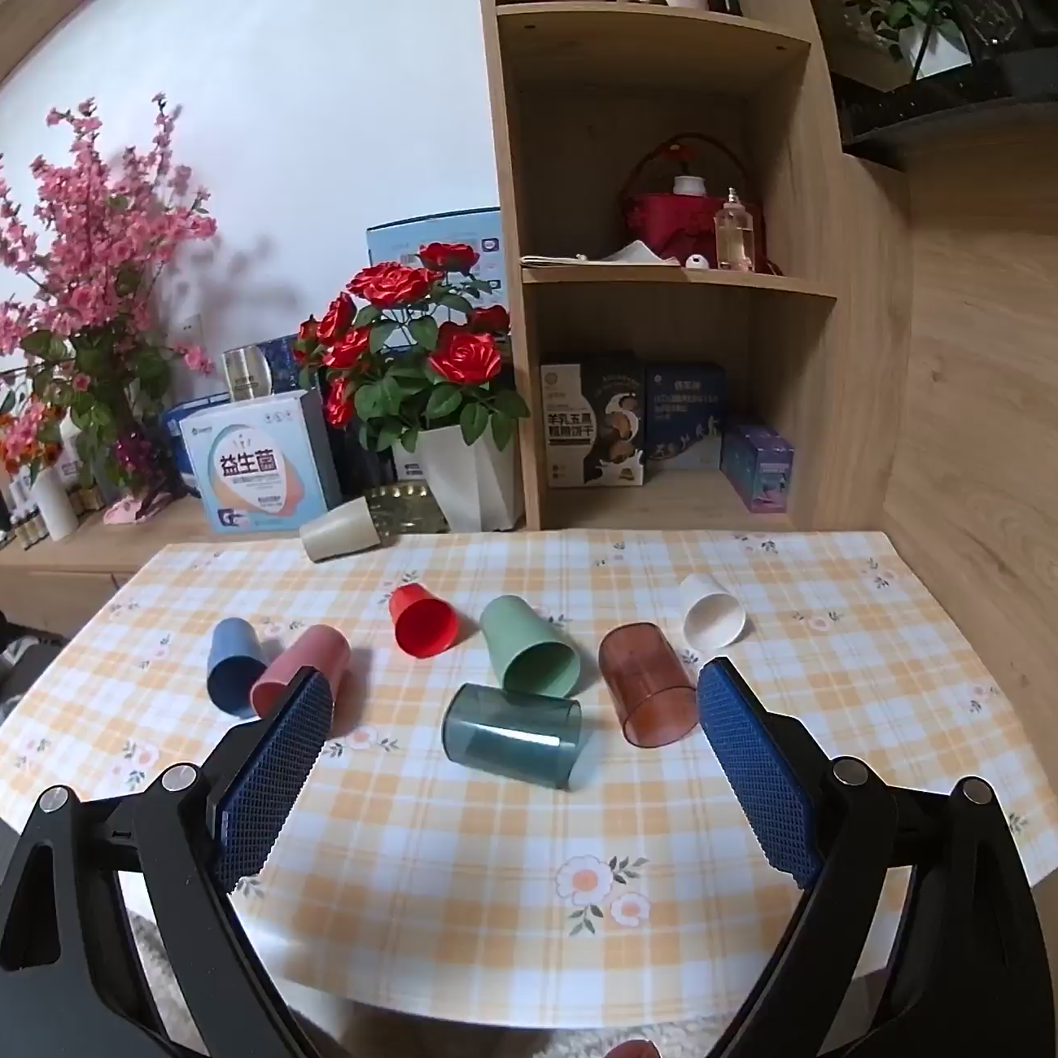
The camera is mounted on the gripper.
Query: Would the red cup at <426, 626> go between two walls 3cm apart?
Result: no
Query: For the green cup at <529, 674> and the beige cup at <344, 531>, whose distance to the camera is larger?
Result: the beige cup
